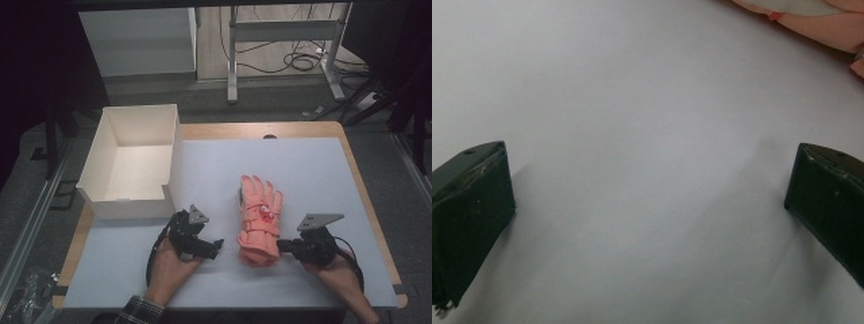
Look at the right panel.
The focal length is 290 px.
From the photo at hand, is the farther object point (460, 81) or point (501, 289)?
point (460, 81)

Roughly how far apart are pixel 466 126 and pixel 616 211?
2.31 inches

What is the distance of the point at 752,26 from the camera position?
0.137 m

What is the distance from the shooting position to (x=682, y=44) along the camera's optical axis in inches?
5.09

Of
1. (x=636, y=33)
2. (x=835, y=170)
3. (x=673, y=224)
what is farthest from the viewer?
(x=636, y=33)

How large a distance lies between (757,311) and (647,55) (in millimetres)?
102

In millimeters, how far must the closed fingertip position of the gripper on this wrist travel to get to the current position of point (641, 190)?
15

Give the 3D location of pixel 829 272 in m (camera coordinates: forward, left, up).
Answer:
(0.087, -0.052, -0.032)

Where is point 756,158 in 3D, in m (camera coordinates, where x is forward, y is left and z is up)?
(0.109, -0.039, 0.001)

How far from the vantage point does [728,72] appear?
0.125 meters

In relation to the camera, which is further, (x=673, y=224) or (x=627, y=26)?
(x=627, y=26)

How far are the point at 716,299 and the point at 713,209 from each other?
0.090 feet

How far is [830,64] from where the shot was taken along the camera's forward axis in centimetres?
13.2

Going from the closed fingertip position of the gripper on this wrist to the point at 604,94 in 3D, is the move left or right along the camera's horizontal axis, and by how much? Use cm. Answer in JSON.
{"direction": "left", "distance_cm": 2.1}

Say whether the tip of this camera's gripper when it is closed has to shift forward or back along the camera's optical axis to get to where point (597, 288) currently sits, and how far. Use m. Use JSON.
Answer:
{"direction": "back", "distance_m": 0.025}

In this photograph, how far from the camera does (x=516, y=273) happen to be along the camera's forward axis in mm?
87

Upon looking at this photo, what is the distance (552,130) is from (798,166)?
8.2 centimetres

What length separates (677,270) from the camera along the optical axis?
0.299 feet

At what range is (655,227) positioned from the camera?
9.6cm

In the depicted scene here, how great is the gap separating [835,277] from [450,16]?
17.7 cm

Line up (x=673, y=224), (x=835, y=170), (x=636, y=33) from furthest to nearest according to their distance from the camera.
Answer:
(x=636, y=33)
(x=673, y=224)
(x=835, y=170)

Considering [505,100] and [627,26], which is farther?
[627,26]

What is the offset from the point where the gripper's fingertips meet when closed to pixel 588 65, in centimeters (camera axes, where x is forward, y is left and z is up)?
(0.8, 2.8, 4.2)

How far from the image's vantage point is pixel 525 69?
11.7 centimetres

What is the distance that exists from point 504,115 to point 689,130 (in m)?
0.070

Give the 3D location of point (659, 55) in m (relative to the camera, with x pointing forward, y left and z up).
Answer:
(0.125, -0.005, 0.045)

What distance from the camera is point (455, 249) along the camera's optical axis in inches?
2.26
